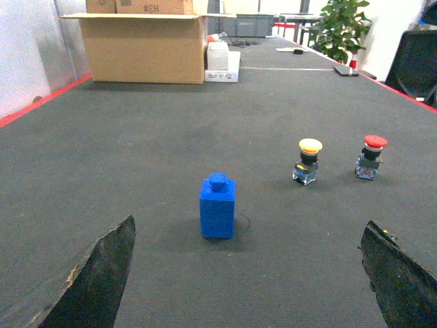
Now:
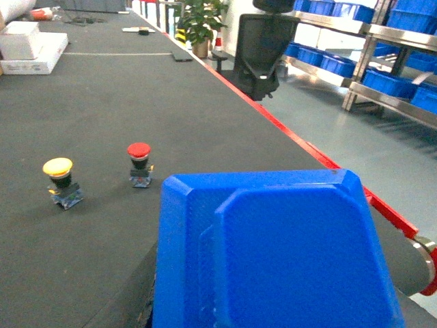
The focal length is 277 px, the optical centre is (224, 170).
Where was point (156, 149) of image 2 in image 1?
[362, 148]
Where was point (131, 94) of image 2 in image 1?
[313, 101]
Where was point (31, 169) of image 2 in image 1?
[260, 150]
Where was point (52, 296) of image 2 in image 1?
[327, 251]
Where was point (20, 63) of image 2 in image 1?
[218, 73]
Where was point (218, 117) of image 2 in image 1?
[412, 127]
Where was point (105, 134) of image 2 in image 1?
[306, 131]
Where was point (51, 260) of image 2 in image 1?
[311, 222]
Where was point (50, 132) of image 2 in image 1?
[259, 125]
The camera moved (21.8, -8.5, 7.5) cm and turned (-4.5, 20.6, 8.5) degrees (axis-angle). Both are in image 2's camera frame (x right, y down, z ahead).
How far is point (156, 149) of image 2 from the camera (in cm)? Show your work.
Same point in image 1: (362, 148)
Lens distortion: small
Corrected for the turn = (362, 148) rotated by (4.5, -20.6, -8.5) degrees = (248, 118)
Shift in x = 248 - 156 = 92 px
Pixels from centre = 248 - 224 = 24 px
Depth = (focal length * move right - pixels from centre * move ahead) / shift = (277 * 21.8 - 24 * 7.5) / 92 = (6038.6 - 180) / 92 = 5858.6 / 92 = 63.7 cm
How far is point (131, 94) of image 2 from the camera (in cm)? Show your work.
Same point in image 1: (313, 101)
Lens distortion: small
Corrected for the turn = (313, 101) rotated by (4.5, -20.6, -8.5) degrees = (199, 76)
Shift in x = 199 - 131 = 68 px
Pixels from centre = 199 - 224 = -25 px
Depth = (focal length * move right - pixels from centre * move ahead) / shift = (277 * 21.8 - (-25) * 7.5) / 68 = (6038.6 - (-187.5)) / 68 = 6226.1 / 68 = 91.6 cm
